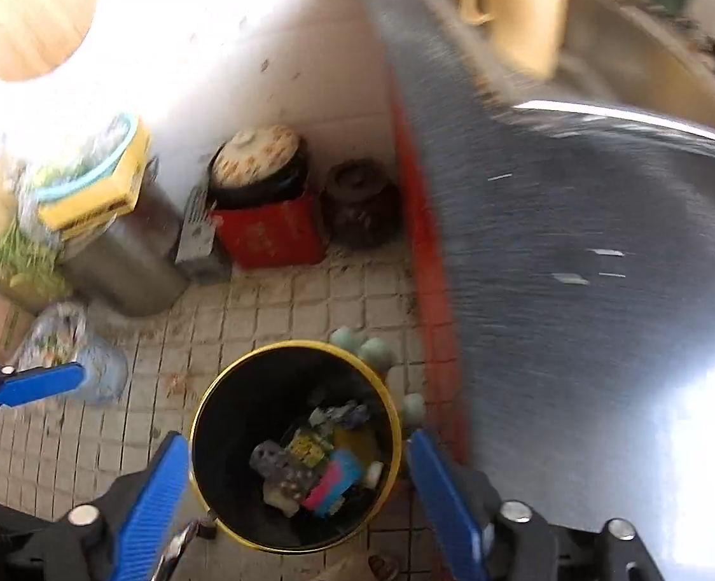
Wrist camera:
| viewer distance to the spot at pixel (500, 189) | 20 cm |
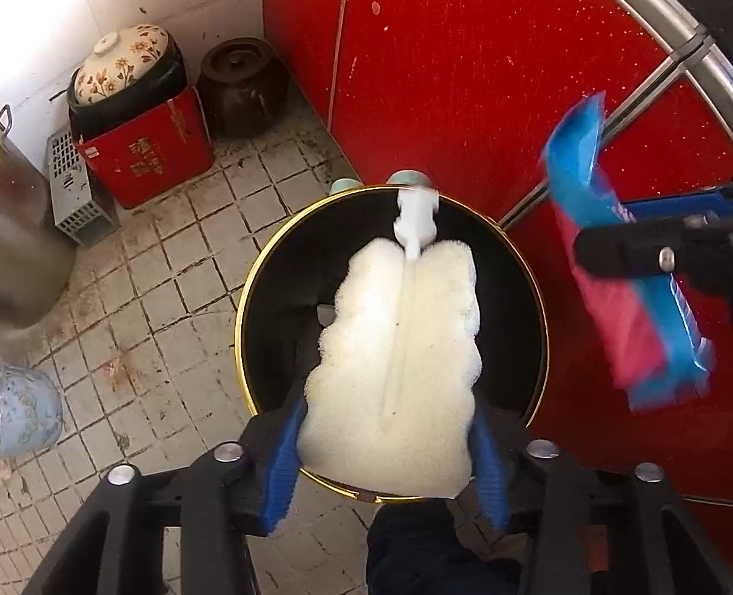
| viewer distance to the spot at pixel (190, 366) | 71 cm |
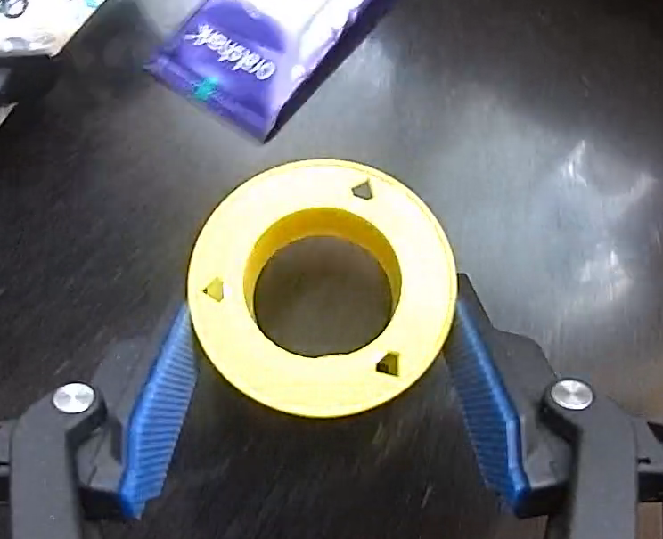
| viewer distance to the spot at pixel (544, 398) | 8 cm |
